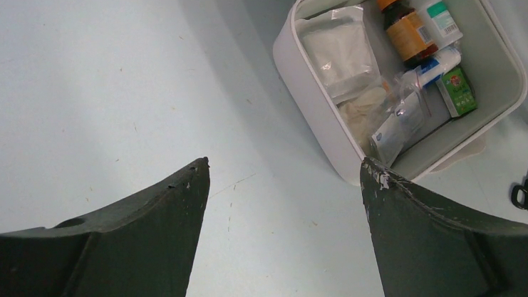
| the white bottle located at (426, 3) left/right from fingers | 7.3 in to the right |
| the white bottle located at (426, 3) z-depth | 15.7 in |
